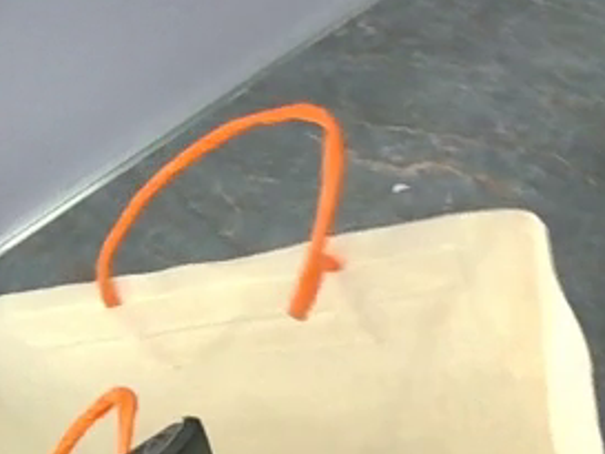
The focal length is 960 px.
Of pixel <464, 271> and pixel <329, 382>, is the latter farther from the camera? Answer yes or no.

Yes

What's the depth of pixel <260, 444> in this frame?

Approx. 38.2 centimetres

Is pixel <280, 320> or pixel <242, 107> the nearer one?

Pixel <280, 320>

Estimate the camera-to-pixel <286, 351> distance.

Approx. 33.3 centimetres

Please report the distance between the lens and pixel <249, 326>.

Approx. 32.5 centimetres

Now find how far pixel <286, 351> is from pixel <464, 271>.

Approx. 7.4 centimetres

